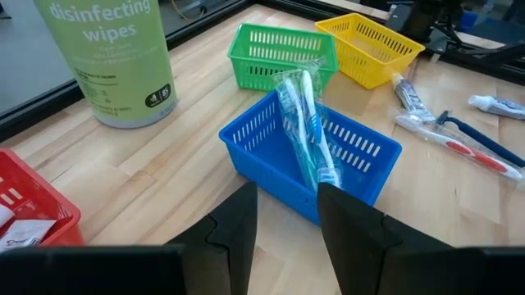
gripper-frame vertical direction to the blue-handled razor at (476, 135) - down
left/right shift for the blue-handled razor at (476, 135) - 28.4 cm right
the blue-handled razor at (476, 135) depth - 36.6 cm
